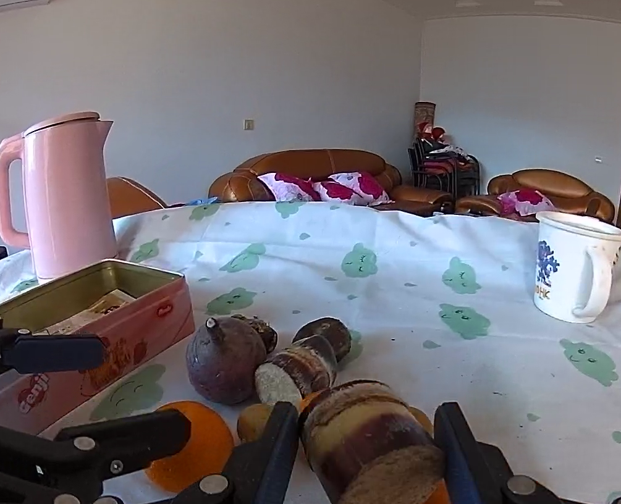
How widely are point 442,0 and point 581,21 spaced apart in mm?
1609

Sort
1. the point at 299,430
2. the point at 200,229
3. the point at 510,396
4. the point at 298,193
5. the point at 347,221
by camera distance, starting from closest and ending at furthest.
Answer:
the point at 299,430, the point at 510,396, the point at 347,221, the point at 200,229, the point at 298,193

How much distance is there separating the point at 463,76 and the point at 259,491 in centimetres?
490.6

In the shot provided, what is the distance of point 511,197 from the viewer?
124.02 inches

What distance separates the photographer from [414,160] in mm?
4189

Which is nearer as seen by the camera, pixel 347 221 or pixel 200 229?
pixel 347 221

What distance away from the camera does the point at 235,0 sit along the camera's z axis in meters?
2.653

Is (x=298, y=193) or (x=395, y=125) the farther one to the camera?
(x=395, y=125)

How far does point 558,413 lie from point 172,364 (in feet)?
0.876

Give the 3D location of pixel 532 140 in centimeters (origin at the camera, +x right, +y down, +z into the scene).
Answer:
(240.0, -135.1, 359.6)

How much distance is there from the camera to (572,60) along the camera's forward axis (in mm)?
3058

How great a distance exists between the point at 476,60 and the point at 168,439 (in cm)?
488.5

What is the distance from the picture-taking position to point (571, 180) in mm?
3077

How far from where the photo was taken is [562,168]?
3403mm

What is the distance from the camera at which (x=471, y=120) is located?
4090 mm

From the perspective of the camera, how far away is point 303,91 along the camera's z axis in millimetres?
3343

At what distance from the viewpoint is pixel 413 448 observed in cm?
8.2

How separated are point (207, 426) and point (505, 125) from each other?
4557mm

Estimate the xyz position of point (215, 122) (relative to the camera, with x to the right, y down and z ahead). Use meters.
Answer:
(-0.764, -1.037, 2.837)

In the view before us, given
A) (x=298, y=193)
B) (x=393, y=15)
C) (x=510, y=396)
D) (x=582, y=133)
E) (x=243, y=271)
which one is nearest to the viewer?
(x=510, y=396)

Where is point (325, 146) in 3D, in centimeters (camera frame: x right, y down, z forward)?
(13.0, -104.1, 364.7)

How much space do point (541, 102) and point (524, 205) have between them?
1499 millimetres

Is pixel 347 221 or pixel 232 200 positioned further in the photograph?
pixel 232 200
